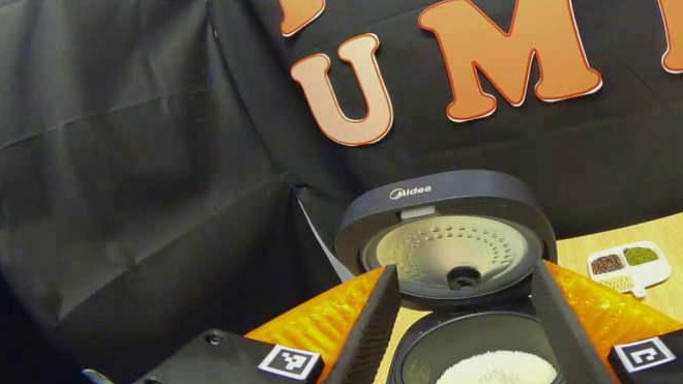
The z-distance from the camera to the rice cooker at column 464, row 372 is 0.395 m.
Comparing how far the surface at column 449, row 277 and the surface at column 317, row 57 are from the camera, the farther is the surface at column 317, row 57.
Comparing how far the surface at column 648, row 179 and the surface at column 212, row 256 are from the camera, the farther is the surface at column 212, row 256.
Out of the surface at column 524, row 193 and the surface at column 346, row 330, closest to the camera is the surface at column 346, row 330.
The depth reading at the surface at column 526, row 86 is 0.573 m.
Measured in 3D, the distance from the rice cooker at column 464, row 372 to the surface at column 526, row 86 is 0.627 m.
